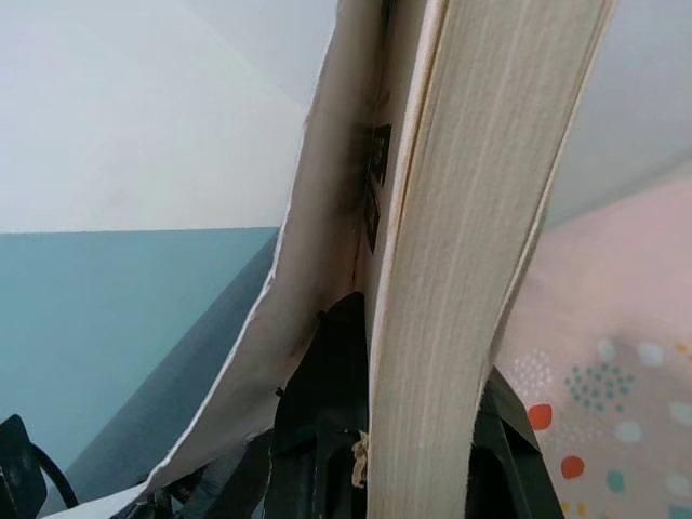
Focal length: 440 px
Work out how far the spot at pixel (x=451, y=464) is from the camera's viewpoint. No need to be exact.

62 mm

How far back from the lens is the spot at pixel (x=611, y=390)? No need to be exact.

407 mm

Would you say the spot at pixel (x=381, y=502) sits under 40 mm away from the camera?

no

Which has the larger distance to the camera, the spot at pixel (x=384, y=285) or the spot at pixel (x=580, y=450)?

the spot at pixel (x=580, y=450)

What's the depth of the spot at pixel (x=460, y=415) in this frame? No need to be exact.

61 mm

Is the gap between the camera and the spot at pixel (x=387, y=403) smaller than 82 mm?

yes

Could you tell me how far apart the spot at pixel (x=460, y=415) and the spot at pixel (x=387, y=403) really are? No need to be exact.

10 mm

